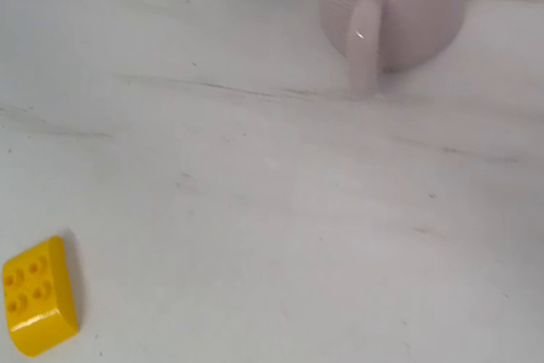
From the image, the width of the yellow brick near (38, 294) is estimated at 4 cm.
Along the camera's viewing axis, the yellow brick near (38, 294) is 30 cm out.
